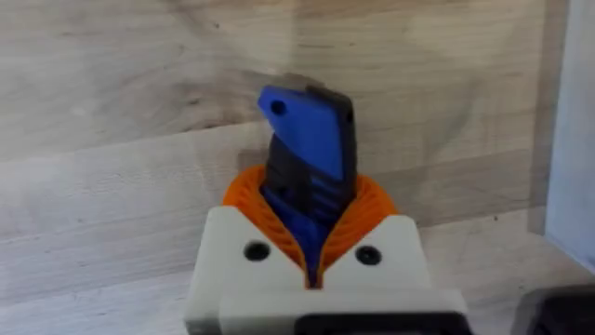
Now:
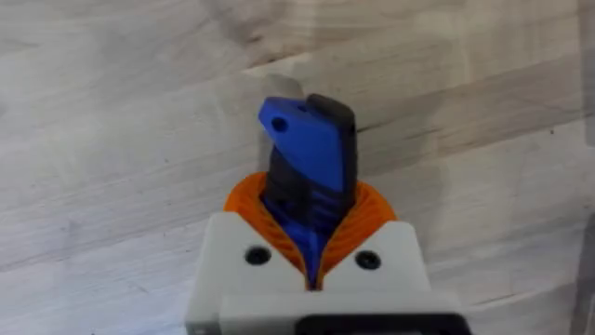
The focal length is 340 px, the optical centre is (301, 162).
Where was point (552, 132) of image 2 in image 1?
[496, 219]
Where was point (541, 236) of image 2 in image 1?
[476, 313]
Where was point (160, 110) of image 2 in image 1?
[75, 167]
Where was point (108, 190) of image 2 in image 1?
[8, 247]
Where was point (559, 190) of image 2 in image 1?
[497, 271]
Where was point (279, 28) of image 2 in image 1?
[220, 93]
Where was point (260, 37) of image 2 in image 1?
[198, 101]
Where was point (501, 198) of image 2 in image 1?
[441, 277]
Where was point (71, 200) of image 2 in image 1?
out of view
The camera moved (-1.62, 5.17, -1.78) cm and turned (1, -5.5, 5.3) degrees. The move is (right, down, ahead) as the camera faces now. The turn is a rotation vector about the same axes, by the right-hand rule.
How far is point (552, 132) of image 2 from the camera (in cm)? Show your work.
In image 1: (496, 219)
Lens distortion: small
With the camera's turn undone = (496, 219) rotated by (-1, 5.5, -5.3) degrees = (548, 208)
Shift in y = 208 − 132 = 76 px
Pixels from centre = 208 − 162 = 46 px
Depth = (focal length × move down − pixels from centre × move ahead) ÷ shift = (340 × 5.17 − 46 × (-1.78)) ÷ 76 = (1757.8 − (-81.88)) ÷ 76 = 1839.68 ÷ 76 = 24.2 cm
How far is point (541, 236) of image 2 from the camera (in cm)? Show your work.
In image 1: (476, 313)
Lens distortion: small
With the camera's turn undone = (476, 313) rotated by (-1, 5.5, -5.3) degrees = (536, 310)
Shift in y = 310 − 236 = 74 px
Pixels from centre = 310 − 162 = 148 px
Depth = (focal length × move down − pixels from centre × move ahead) ÷ shift = (340 × 5.17 − 148 × (-1.78)) ÷ 74 = (1757.8 − (-263.44)) ÷ 74 = 2021.24 ÷ 74 = 27.3 cm
